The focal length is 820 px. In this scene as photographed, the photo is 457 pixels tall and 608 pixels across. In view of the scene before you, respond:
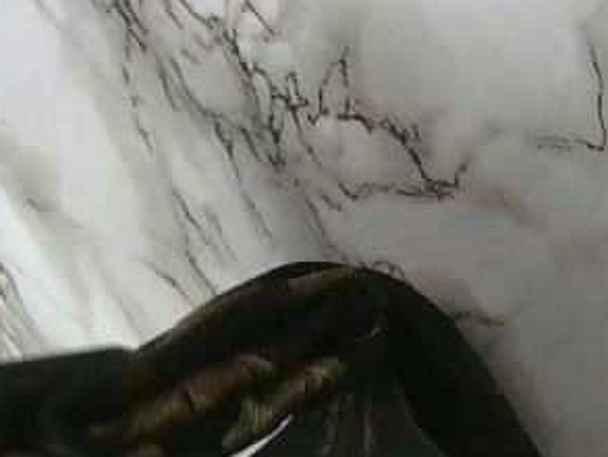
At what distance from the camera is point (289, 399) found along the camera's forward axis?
0.381ft

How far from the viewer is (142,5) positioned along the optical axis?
0.559 ft

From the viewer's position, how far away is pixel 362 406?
0.114 metres

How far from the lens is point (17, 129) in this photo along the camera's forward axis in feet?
0.711

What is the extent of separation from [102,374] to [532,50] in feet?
0.242

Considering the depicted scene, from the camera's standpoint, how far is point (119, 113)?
0.186 meters

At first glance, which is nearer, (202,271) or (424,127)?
(424,127)

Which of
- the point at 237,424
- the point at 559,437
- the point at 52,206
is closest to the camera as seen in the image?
the point at 237,424

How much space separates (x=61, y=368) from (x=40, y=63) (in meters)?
0.119

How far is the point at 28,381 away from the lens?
9.7 cm

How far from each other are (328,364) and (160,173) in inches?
2.93

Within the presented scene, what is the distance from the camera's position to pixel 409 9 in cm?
12.9

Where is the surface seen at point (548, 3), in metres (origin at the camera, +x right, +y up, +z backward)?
(0.035, 0.032, -0.113)

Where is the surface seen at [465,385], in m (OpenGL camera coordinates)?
(0.028, -0.027, -0.138)

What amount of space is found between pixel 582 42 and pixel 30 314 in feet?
0.603

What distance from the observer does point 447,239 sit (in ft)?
0.448

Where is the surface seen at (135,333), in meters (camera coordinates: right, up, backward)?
(-0.042, -0.027, -0.209)

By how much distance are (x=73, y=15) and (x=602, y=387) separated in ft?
0.447

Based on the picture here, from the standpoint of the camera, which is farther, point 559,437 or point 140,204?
point 140,204

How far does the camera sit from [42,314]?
0.783 ft

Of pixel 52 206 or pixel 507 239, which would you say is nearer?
pixel 507 239

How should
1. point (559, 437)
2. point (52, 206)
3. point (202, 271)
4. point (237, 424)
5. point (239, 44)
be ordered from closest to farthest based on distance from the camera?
point (237, 424) < point (559, 437) < point (239, 44) < point (202, 271) < point (52, 206)

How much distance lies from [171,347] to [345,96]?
2.23 inches
